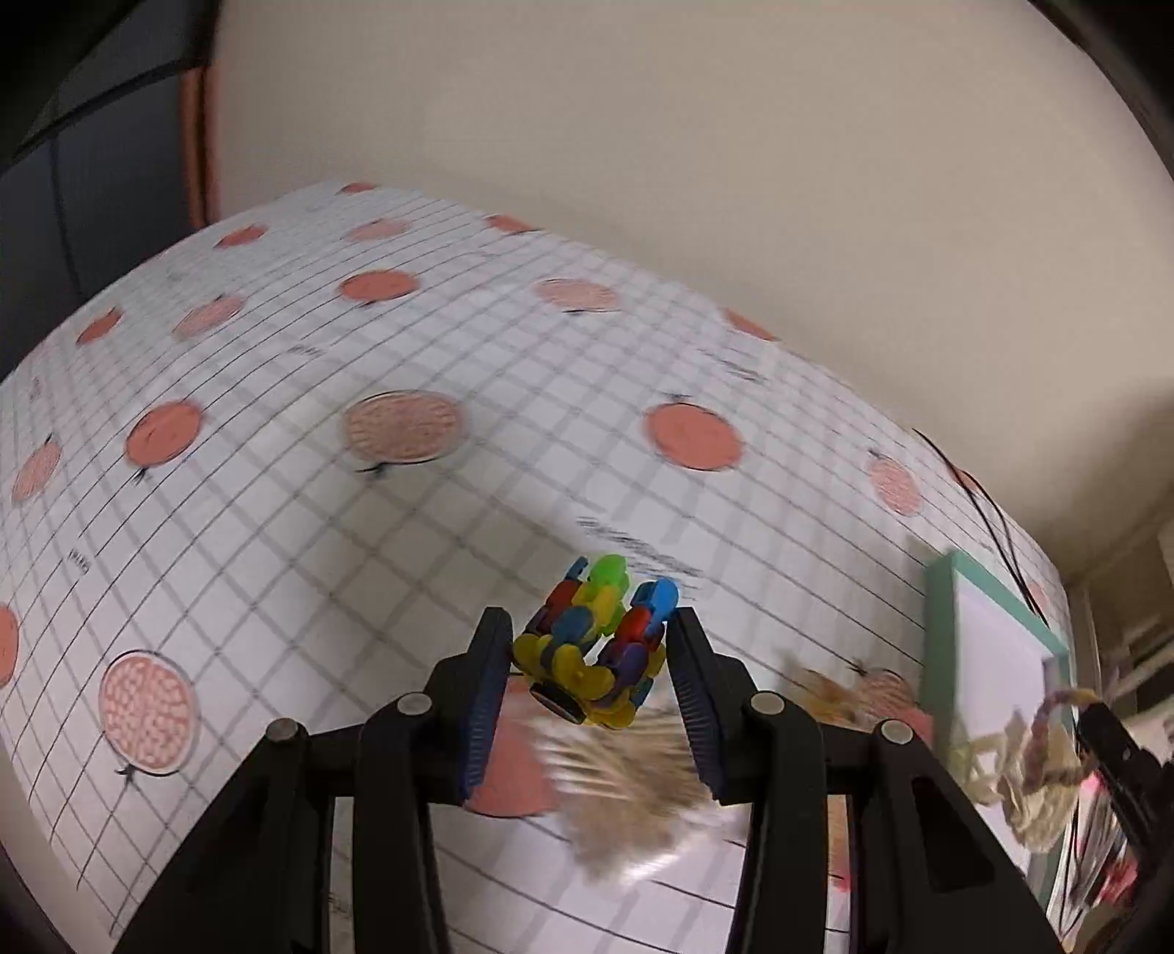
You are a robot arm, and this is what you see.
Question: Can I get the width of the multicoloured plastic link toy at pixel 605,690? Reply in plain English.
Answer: Side to side, the width of the multicoloured plastic link toy at pixel 605,690 is about 1.4 in.

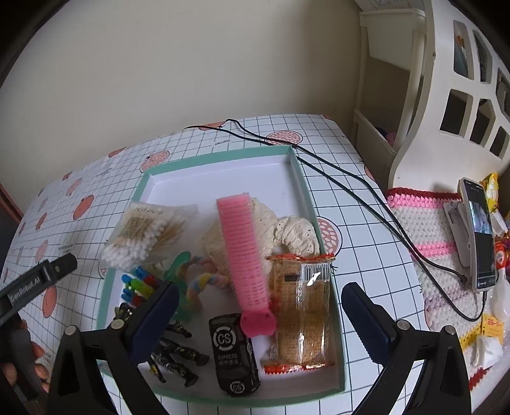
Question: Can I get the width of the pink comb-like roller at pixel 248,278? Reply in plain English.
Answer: Side to side, the width of the pink comb-like roller at pixel 248,278 is about 0.8 in.

